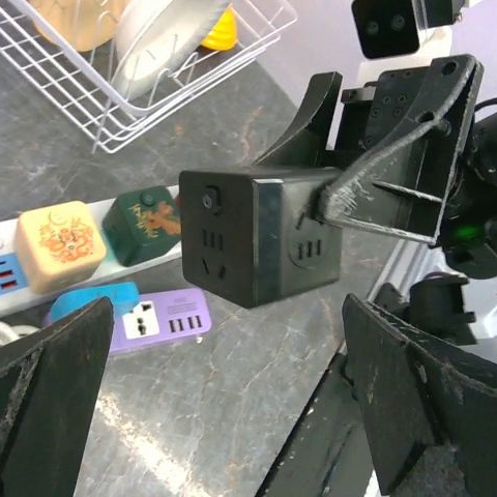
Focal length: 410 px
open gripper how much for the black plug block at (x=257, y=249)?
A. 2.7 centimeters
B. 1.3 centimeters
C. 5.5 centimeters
C. 5.5 centimeters
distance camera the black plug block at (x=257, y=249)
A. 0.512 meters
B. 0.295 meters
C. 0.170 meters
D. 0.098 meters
C. 0.170 meters
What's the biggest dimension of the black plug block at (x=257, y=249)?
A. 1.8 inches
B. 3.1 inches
B. 3.1 inches
